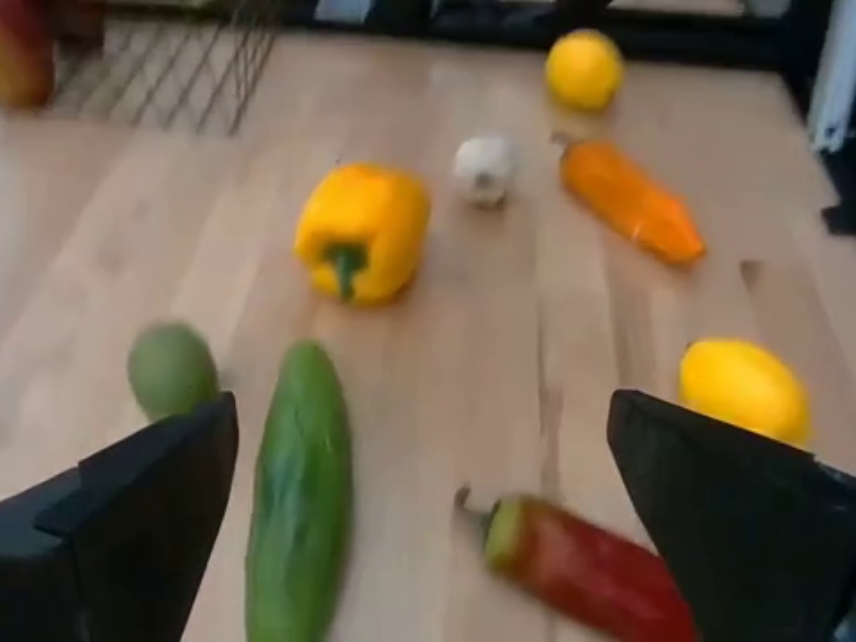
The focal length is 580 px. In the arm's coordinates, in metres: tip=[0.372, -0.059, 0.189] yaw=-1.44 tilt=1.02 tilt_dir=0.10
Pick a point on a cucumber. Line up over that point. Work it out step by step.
Cucumber: pixel (298, 482)
Where the gripper would land: (373, 634)
Gap right in the image ~ -0.035 m
Gap up in the image ~ 0.054 m
Image right, in the arm's axes = (cos(yaw), sin(yaw)) = (cos(-1.44), sin(-1.44)) = (0.130, -0.991)
Image up, in the arm's axes = (-sin(yaw), cos(yaw)) = (0.991, 0.130)
Move = gap right * image right + gap up * image up = -0.035 * (0.130, -0.991) + 0.054 * (0.991, 0.130) = (0.049, 0.042) m
New position = tip + move = (0.372, -0.059) + (0.049, 0.042) = (0.421, -0.017) m
Length of the move = sqrt(0.049**2 + 0.042**2) = 0.065 m
Lined up already (within 0.02 m)? 0.065 >= 0.02, so no
